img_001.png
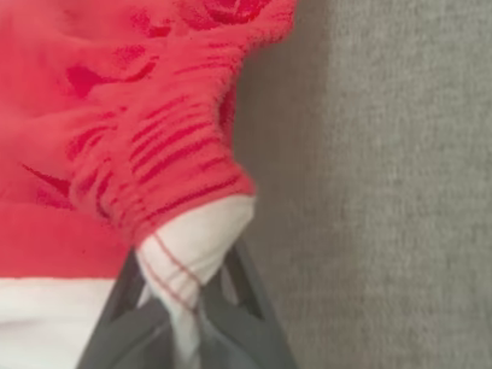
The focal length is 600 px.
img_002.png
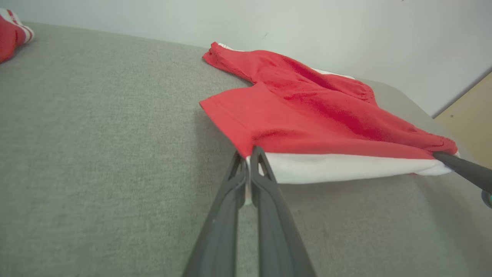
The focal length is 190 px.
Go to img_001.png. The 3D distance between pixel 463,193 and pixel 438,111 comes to 2.3 cm.
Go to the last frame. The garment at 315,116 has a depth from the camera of 26.1 cm.
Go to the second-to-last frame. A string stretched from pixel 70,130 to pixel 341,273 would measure 7.0 cm.
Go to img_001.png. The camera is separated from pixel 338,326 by 12.6 cm.
